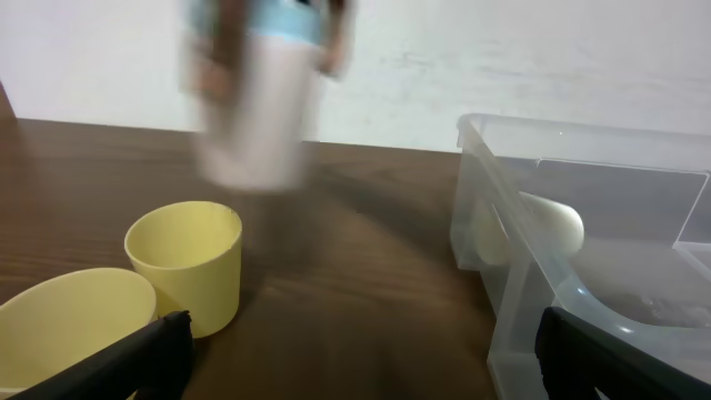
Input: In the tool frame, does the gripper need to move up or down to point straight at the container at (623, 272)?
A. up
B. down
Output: B.
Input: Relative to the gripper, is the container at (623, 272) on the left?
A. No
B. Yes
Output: A.
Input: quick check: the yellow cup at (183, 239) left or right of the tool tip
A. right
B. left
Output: B.
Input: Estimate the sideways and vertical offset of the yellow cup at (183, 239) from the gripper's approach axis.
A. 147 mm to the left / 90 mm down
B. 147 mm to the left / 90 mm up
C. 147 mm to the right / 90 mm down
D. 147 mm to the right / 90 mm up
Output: A.
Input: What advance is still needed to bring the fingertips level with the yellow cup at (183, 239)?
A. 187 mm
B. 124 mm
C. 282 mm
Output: A.
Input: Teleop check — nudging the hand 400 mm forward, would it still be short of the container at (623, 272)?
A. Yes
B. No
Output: B.
